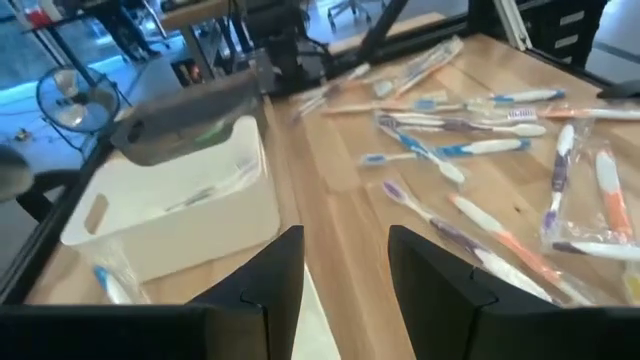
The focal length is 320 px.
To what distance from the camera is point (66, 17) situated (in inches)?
124.62

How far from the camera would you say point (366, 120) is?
46.5 centimetres

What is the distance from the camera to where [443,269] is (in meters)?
0.07

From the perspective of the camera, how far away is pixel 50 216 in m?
0.46

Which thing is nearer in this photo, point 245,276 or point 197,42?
point 245,276

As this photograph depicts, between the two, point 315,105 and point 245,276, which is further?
point 315,105

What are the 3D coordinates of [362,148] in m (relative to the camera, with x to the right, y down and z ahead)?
(0.052, -0.045, 0.420)

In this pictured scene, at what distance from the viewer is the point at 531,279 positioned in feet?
0.80

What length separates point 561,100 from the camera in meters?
0.39

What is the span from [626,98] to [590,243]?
0.24 metres

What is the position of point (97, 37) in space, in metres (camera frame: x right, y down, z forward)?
(-2.442, -1.583, 3.481)

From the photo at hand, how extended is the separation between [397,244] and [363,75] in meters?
0.52

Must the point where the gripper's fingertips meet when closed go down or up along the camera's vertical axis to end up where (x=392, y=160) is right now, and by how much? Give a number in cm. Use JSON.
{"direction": "up", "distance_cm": 4.6}

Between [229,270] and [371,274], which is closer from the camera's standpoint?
[371,274]

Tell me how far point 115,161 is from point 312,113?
28.2cm

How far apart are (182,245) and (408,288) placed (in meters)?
0.28

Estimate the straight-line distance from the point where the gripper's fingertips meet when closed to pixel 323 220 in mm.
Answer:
234

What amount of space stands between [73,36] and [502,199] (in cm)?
444.2

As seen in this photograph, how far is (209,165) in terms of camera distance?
15.17 inches

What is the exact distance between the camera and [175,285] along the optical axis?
1.067 feet

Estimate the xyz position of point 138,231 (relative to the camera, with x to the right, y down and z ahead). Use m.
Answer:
(-0.170, 0.045, 0.298)

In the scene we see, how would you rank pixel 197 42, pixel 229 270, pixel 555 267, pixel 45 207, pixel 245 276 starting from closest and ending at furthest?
pixel 245 276
pixel 555 267
pixel 229 270
pixel 45 207
pixel 197 42

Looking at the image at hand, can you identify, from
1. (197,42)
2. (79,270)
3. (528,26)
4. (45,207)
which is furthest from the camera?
(197,42)

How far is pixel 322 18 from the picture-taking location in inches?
140.26

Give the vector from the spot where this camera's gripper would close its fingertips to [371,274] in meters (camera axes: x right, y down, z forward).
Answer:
(0.033, 0.061, 0.173)

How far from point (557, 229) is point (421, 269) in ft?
0.78

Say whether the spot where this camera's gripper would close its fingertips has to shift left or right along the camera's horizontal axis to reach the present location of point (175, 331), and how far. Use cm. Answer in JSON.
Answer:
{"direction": "left", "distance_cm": 2.6}
